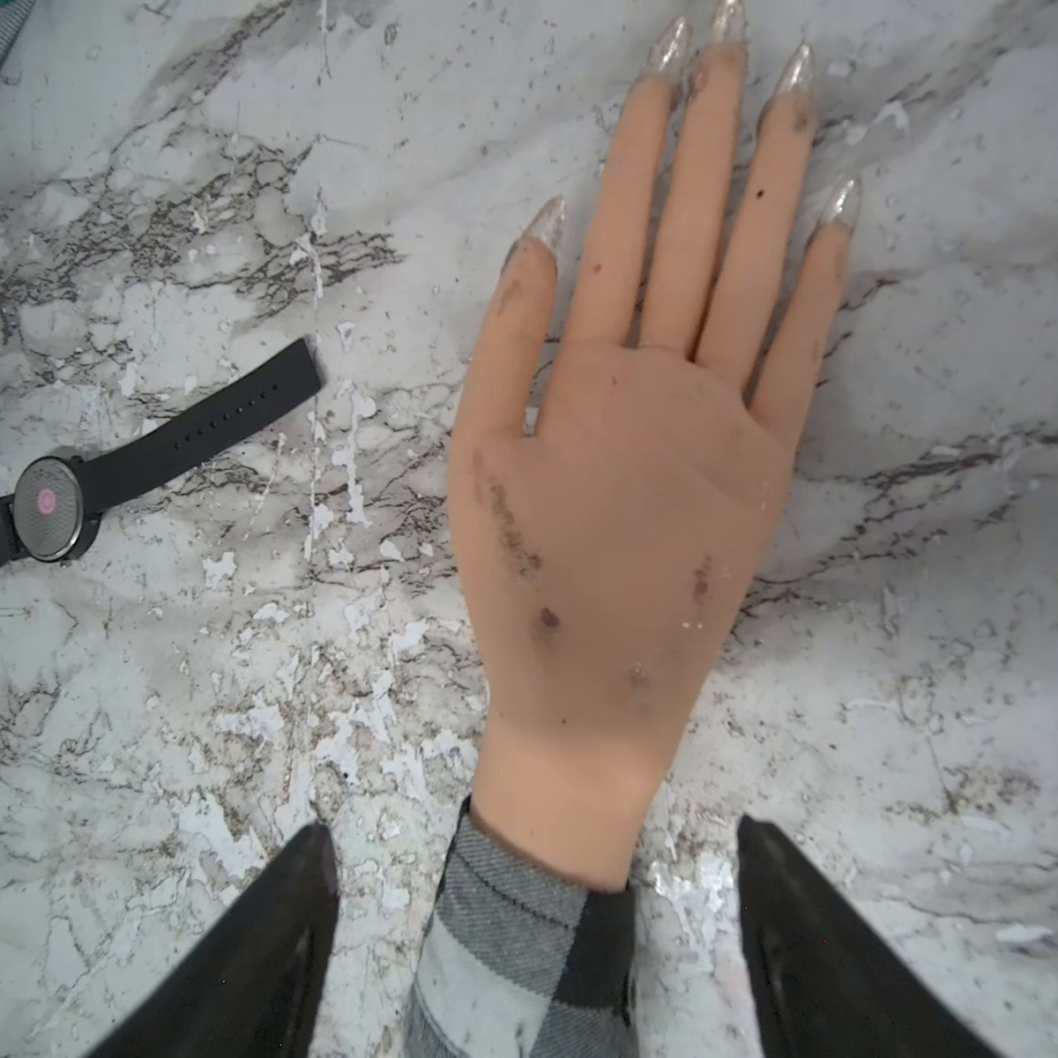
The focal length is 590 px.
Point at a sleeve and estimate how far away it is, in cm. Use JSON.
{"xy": [511, 942], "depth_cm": 13.7}
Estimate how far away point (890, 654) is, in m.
0.160
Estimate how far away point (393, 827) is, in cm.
20.1
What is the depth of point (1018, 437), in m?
0.153
